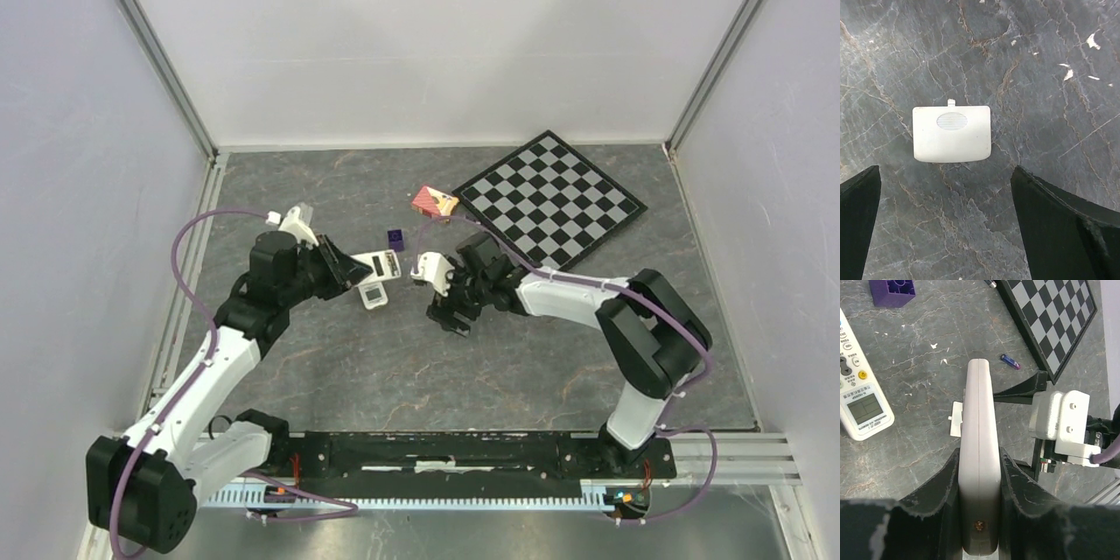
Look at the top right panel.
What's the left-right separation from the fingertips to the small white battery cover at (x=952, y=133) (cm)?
Best guess: 0.4 cm to the right.
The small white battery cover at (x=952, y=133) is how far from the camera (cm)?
Roughly 16.0 cm.
